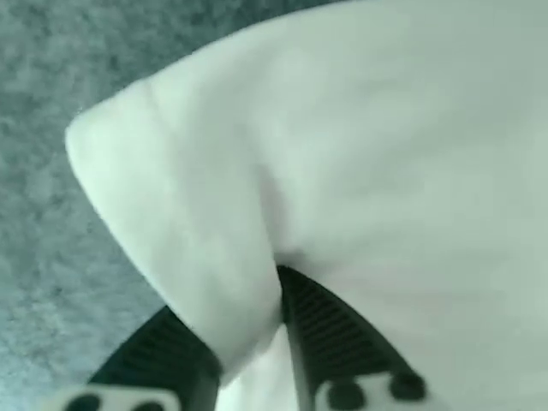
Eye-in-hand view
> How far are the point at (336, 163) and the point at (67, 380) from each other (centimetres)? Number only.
12.1
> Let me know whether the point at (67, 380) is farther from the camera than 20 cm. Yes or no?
No.
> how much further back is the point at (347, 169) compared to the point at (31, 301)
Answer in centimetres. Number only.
2.5
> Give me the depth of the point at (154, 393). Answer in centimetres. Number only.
9.3
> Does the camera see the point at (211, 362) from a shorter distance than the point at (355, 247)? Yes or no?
Yes.
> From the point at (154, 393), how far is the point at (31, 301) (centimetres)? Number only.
4.9
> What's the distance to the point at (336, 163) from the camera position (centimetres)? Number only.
13.7
